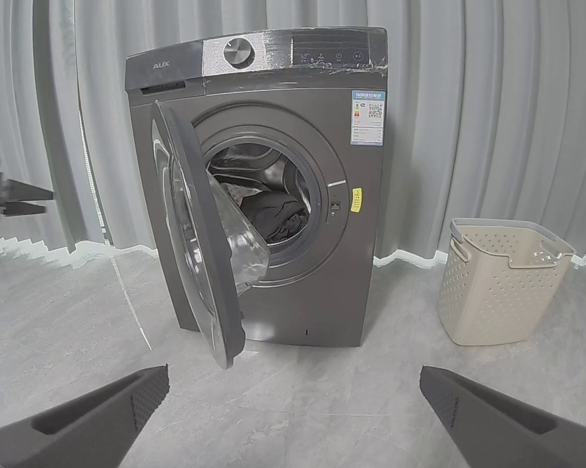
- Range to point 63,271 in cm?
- Roughly 119.1 centimeters from the viewpoint.
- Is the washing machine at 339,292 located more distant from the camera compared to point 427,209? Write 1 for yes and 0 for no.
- 0
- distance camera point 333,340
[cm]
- Depth: 77.5 centimeters.
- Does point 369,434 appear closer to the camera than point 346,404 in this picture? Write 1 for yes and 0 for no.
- 1
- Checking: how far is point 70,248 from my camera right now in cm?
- Its depth is about 123.8 centimeters.
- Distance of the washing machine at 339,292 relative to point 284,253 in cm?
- roughly 17.9 centimeters
